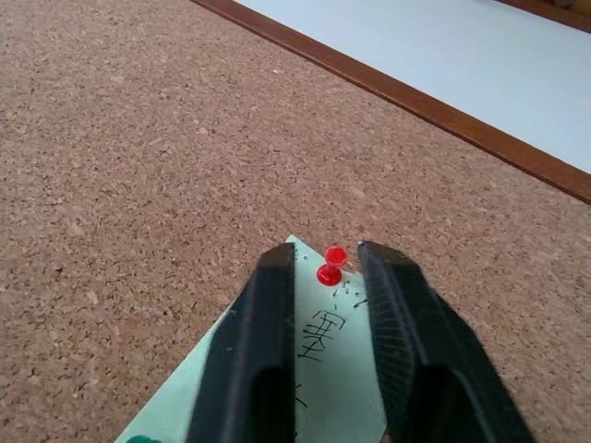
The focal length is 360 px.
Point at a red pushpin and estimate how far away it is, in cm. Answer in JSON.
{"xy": [329, 274], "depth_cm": 11.1}
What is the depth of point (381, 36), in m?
0.22
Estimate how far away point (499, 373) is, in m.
0.10
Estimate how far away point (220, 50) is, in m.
0.19
